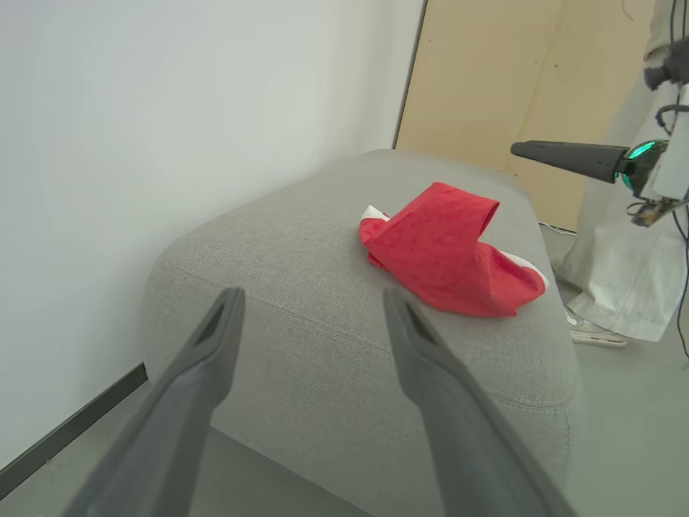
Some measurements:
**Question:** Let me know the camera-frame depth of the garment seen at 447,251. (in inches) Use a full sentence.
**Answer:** The depth at the garment seen at 447,251 is 14.1 inches.

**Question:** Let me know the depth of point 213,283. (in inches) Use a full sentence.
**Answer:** The depth at point 213,283 is 16.5 inches.

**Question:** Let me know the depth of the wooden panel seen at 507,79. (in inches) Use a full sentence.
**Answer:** The depth at the wooden panel seen at 507,79 is 65.4 inches.

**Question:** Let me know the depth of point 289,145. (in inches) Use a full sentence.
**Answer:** The depth at point 289,145 is 34.1 inches.

